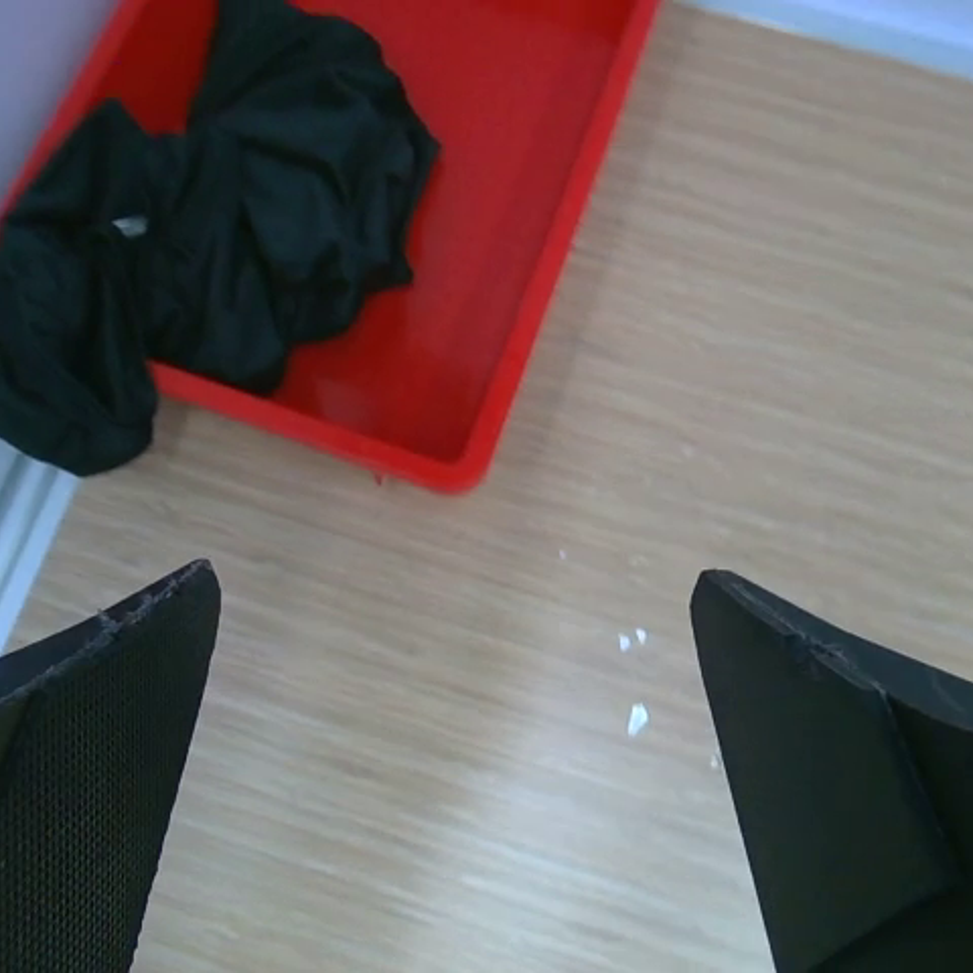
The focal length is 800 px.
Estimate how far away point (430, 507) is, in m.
0.458
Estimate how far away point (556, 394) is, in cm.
47.6
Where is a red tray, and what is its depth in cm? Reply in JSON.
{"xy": [515, 82], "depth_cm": 52.7}
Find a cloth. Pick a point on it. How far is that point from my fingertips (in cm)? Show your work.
Where the fingertips would meet: at (462, 588), depth ~ 14.9 cm
Cloth: at (223, 244), depth ~ 42.7 cm
Forward = object depth - fingertip depth = 42.7 - 14.9 = 27.8 cm
Right of the fingertips ~ -13.5 cm
Down from the fingertips ~ -15.1 cm
Distance = sqrt(forward**2 + right**2 + down**2) = sqrt(27.8**2 + (-13.5)**2 + (-15.1)**2) = 34.4 cm
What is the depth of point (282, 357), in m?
0.434
